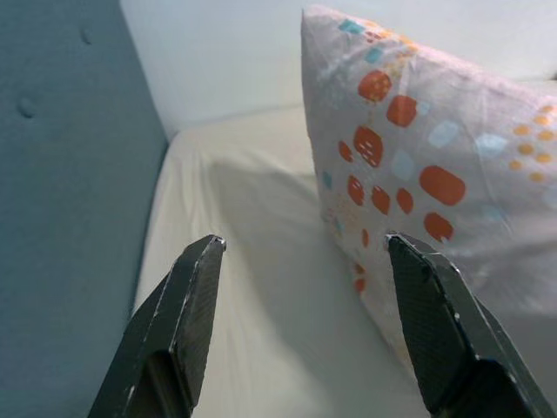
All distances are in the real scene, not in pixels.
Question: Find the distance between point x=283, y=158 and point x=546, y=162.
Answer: It's about 59.3 cm.

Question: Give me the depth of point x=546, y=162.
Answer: About 21.4 cm.

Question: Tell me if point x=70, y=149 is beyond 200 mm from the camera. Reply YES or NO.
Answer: YES.

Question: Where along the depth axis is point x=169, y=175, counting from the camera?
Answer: I'd estimate 78.6 cm.

